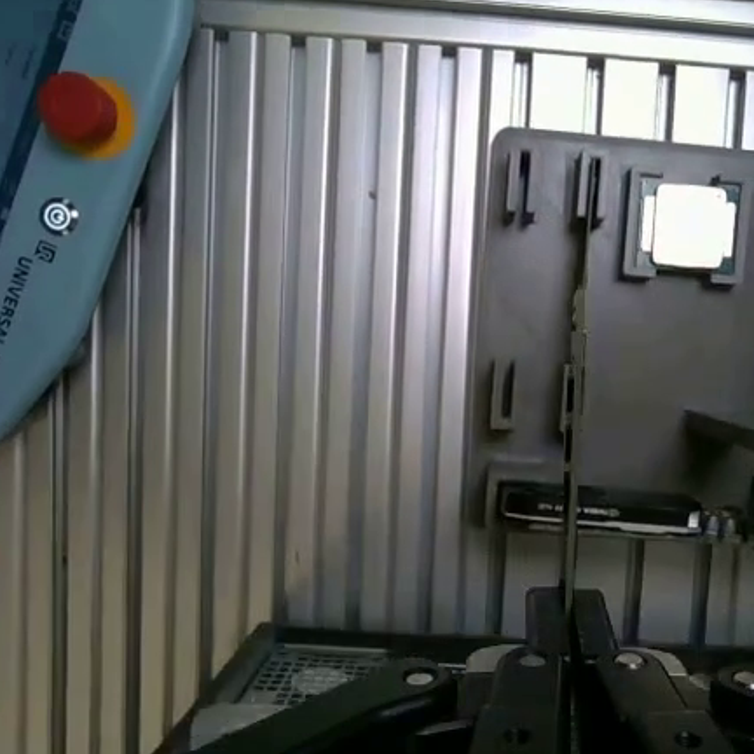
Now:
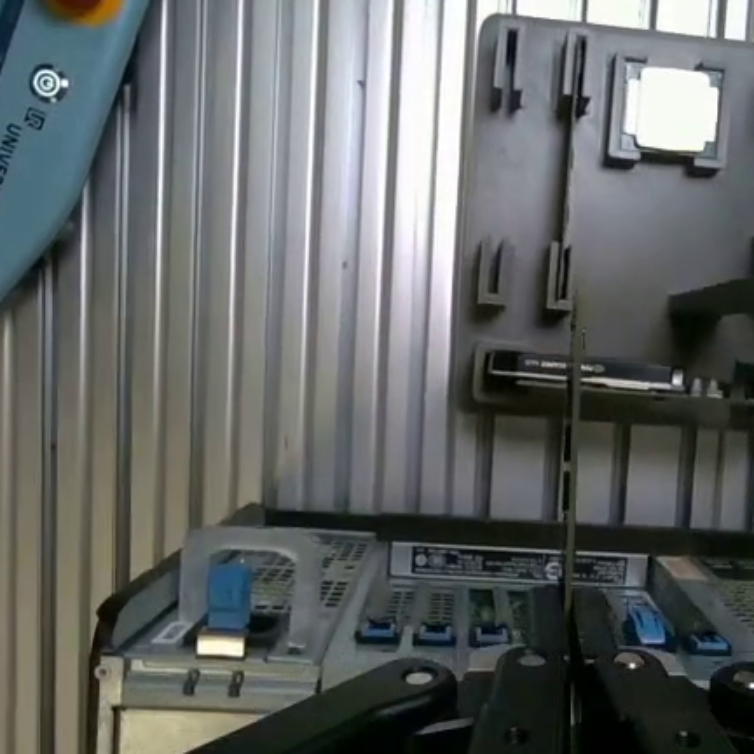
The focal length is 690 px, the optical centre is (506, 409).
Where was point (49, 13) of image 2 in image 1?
[60, 148]
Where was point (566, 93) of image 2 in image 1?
[580, 213]
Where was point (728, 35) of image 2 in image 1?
[746, 142]
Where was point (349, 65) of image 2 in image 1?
[360, 177]
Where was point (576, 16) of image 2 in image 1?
[591, 126]
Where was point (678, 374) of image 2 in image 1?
[693, 515]
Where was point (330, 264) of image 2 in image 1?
[341, 377]
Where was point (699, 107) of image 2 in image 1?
[715, 223]
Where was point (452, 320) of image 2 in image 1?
[464, 437]
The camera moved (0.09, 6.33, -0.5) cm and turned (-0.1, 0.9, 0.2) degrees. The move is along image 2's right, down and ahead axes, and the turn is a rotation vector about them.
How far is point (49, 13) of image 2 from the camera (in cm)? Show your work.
Same point in image 1: (60, 148)
Lens distortion: small
Corrected for the turn = (60, 148) rotated by (0.1, -0.9, -0.2) degrees = (43, 145)
Shift in y = 145 - 13 = 132 px
Pixels from centre = 145 - 409 = -264 px
Depth = (focal length × move down - pixels from centre × move ahead) / shift = (690 × 6.33 - (-264) × (-0.5)) / 132 = (4367.7 - 132) / 132 = 4235.7 / 132 = 32.1 cm
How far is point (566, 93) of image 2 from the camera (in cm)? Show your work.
Same point in image 1: (580, 213)
Lens distortion: small
Corrected for the turn = (580, 213) rotated by (0.1, -0.9, -0.2) degrees = (568, 212)
Shift in y = 212 - 93 = 119 px
Pixels from centre = 212 - 409 = -197 px
Depth = (focal length × move down - pixels from centre × move ahead) / shift = (690 × 6.33 - (-197) × (-0.5)) / 119 = (4367.7 - 98.5) / 119 = 4269.2 / 119 = 35.9 cm
